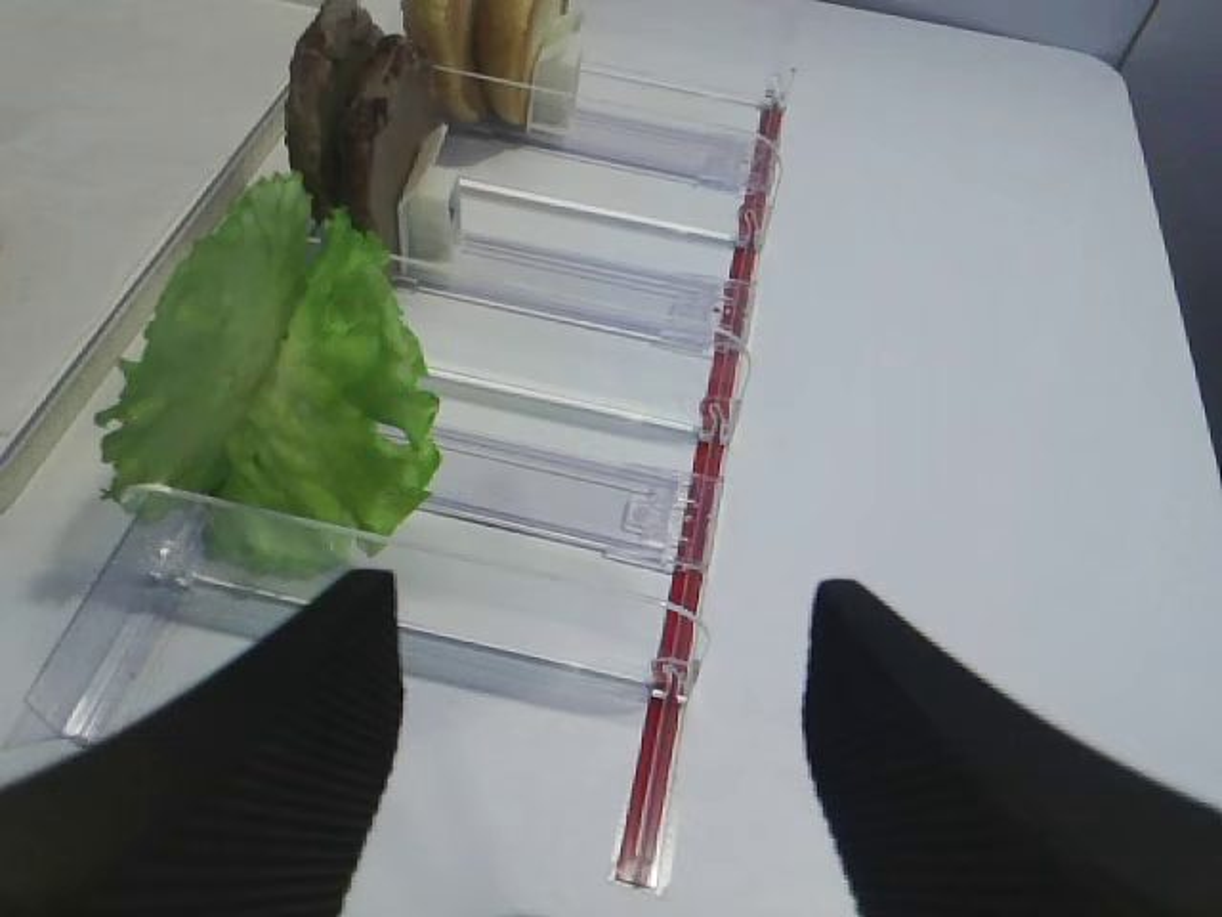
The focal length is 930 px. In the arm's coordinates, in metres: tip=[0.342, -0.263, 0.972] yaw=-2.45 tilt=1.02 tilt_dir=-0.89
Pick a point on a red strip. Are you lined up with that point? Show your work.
Red strip: pixel (671, 726)
Spot straight below the gripper: (595, 892)
Error right in the image ≈ 0.023 m
Error up in the image ≈ 0.047 m
Image right, in the arm's axes = (cos(yaw), sin(yaw)) = (cos(-2.45), sin(-2.45)) = (-0.770, -0.638)
Image up, in the arm's axes = (-sin(yaw), cos(yaw)) = (0.638, -0.770)
Move = error right × image right + error up × image up = 0.023 × (-0.770, -0.638) + 0.047 × (0.638, -0.770) = (0.012, -0.051) m
Target = tip + move = (0.342, -0.263) + (0.012, -0.051) = (0.354, -0.314) m
Distance to move = √(0.012² + (-0.051)²) = 0.052 m
Lined up (within 0.02 m)? 0.052 ≥ 0.02, so no
